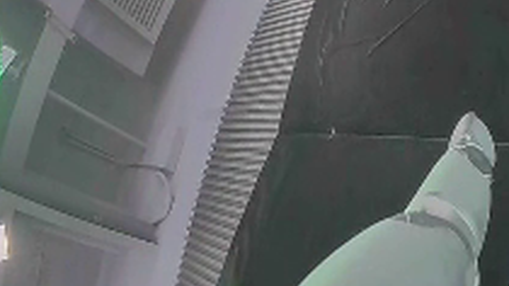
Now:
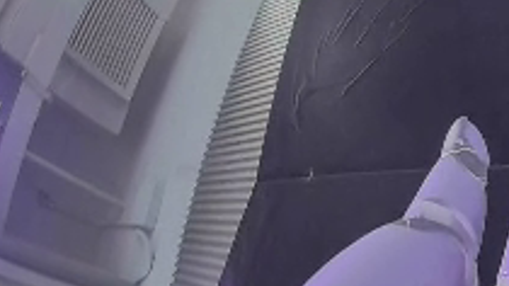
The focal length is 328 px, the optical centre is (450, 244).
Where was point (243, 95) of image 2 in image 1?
[269, 45]
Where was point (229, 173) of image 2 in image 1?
[250, 122]
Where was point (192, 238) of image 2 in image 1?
[211, 185]
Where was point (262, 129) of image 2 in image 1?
[286, 82]
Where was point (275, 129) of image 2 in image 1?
[299, 83]
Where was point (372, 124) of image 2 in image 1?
[397, 88]
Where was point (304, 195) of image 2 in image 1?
[324, 152]
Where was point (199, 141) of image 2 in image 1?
[223, 89]
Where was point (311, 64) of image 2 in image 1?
[339, 19]
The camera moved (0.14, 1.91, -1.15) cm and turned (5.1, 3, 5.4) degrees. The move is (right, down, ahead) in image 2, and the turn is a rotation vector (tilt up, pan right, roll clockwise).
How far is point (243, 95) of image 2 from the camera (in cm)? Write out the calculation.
Match in image 1: (269, 45)
Lens distortion: too large to triangulate
Depth: about 115.0 cm
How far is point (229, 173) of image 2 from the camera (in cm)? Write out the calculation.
Match in image 1: (250, 122)
Lens distortion: too large to triangulate
Depth: about 104.1 cm
